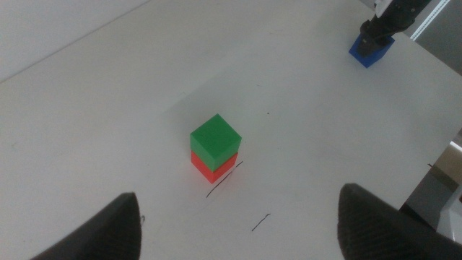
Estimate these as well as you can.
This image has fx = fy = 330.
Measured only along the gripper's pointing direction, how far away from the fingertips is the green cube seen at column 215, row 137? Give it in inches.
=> 11.3 in
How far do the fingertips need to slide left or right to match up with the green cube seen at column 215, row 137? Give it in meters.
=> left by 0.023 m
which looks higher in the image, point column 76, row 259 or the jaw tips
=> the jaw tips
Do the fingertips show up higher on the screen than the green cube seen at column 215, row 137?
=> no
